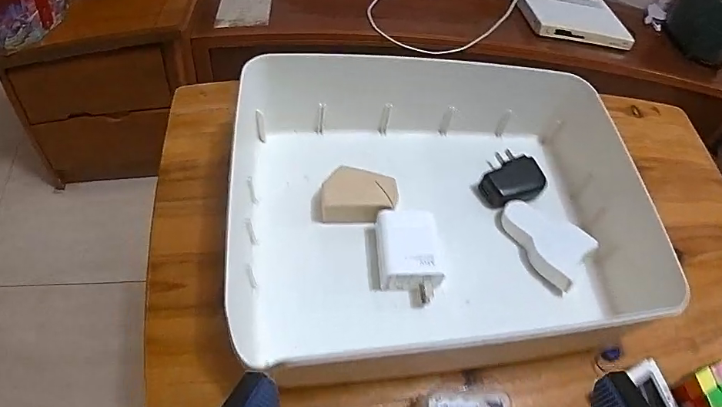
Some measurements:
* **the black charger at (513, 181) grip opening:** 0.042 m
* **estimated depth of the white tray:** 0.315 m
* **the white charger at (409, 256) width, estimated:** 0.046 m
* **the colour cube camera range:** 0.305 m
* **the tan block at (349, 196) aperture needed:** 0.044 m
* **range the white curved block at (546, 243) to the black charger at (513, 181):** 0.063 m
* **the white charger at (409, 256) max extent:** 0.070 m
